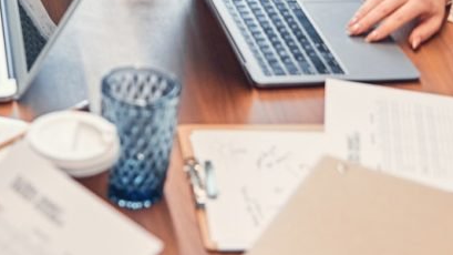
Seen from the camera, the textured glass tumbler at (140, 132) lies at a depth of 5 feet.
In this image, the depth of the surface at (178, 248) is roughly 5 feet.
The 3D distance between the surface at (387, 145) and the surface at (286, 243) comes to 1 foot.
The real-world distance between the surface at (178, 248) and the surface at (310, 103) is approximately 1 foot.
From the viewpoint of this photo, the surface at (310, 103) is 5 feet away.
